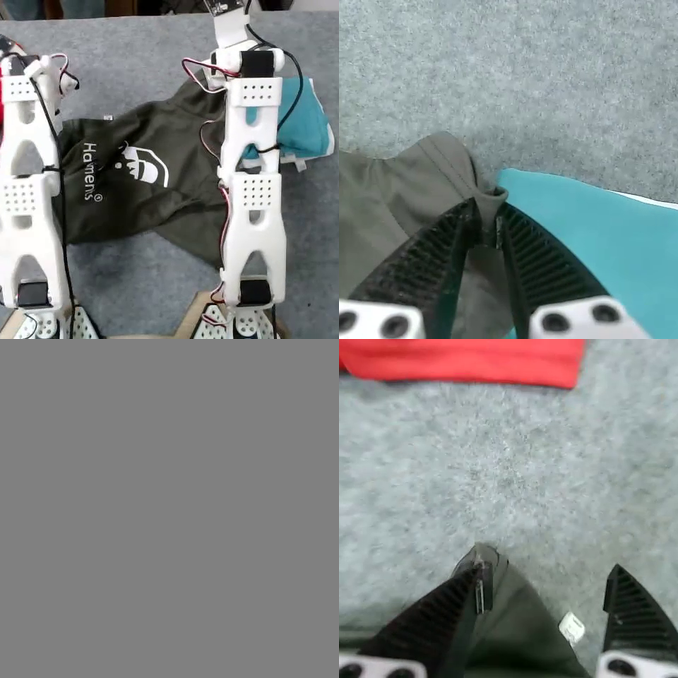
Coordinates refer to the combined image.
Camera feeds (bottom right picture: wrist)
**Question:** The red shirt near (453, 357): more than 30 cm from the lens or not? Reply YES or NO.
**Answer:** NO

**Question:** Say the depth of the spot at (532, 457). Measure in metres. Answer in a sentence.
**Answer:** From where the picture was taken, the spot at (532, 457) is about 0.155 m away.

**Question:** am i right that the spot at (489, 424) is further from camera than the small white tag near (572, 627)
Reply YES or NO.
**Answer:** NO

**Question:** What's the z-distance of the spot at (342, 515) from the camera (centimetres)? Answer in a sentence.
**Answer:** From where the picture was taken, the spot at (342, 515) is about 14.2 cm away.

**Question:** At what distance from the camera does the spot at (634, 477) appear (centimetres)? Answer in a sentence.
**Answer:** Seen from the camera, the spot at (634, 477) lies at a depth of 17.0 cm.

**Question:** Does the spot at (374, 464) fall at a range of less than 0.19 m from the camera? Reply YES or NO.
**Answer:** YES

